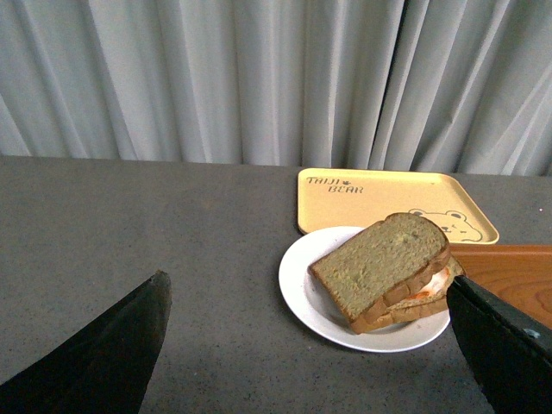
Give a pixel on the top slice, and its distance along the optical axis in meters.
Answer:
[379, 258], 0.381 meters

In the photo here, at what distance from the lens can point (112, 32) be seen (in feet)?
1.976

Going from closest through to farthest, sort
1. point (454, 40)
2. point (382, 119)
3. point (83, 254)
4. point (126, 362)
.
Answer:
1. point (126, 362)
2. point (83, 254)
3. point (454, 40)
4. point (382, 119)

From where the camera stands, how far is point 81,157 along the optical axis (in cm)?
78.3

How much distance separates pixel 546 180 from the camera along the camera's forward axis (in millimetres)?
712

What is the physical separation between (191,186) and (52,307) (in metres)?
0.332

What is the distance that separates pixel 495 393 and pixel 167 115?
73.5 cm

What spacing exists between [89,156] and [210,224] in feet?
1.365

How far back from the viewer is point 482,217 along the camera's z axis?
0.569 metres

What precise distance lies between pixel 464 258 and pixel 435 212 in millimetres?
126

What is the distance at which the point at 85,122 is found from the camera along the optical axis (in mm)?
738

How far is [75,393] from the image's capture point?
61 millimetres

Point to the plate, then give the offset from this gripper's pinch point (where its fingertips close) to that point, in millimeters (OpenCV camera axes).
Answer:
(346, 335), offset (62, 103, 242)

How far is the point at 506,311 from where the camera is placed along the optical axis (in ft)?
0.263

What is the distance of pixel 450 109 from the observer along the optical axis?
0.656 metres

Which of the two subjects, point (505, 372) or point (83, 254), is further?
point (83, 254)

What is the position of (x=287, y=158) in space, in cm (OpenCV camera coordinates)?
(2.7, -12.0, 76.8)

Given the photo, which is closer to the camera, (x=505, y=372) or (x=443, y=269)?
(x=505, y=372)

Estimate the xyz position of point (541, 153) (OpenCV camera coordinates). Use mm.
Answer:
(557, -124, 715)
